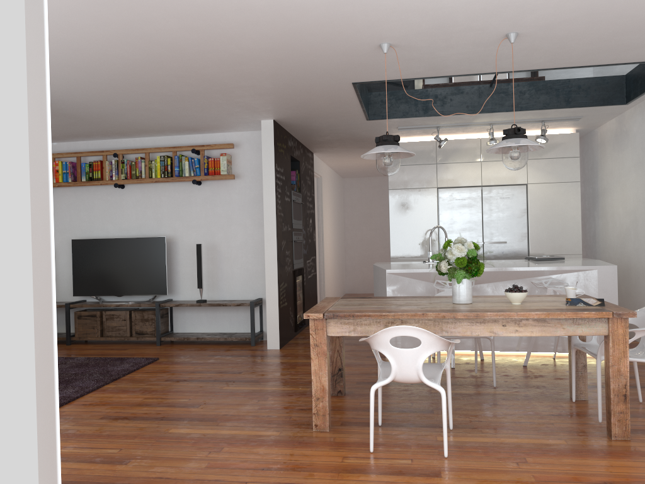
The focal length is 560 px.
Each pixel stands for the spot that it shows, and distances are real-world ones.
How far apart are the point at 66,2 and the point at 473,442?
333 centimetres

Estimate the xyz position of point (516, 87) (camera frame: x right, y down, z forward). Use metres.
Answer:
(2.07, -1.64, 5.96)

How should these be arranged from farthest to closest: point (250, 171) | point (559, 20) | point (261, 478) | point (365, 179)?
point (365, 179) > point (250, 171) > point (559, 20) > point (261, 478)

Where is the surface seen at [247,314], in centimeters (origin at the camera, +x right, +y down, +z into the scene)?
(-90, 87, 672)

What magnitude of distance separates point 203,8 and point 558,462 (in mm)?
3110

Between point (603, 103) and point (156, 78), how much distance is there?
14.7 ft

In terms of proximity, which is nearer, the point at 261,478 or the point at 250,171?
the point at 261,478

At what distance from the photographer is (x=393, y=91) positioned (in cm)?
617

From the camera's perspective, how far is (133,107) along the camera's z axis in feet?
17.7

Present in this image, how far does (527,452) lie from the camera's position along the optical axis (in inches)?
119

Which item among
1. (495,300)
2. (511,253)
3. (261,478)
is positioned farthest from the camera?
(511,253)

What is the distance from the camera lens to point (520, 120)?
254 inches

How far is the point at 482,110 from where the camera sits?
6.02 metres

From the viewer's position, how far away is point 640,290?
5.87 m

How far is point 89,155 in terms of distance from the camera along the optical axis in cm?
687

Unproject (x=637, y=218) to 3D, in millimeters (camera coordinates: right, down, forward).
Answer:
(3335, -250, 5922)

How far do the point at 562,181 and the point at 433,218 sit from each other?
1662 millimetres

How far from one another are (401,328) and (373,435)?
794mm

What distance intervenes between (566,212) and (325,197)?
3993mm

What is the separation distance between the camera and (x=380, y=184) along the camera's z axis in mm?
11997

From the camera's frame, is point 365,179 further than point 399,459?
Yes

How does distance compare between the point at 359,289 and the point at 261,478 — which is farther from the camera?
the point at 359,289

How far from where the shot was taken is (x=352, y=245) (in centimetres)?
1211
